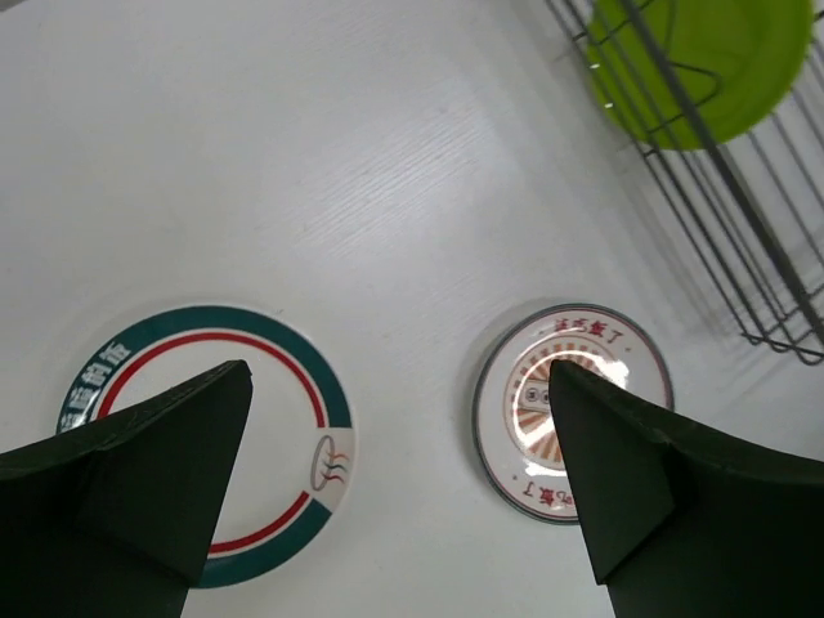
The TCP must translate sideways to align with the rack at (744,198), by 0.23 m right.
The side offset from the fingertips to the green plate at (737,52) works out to 0.22 m right.
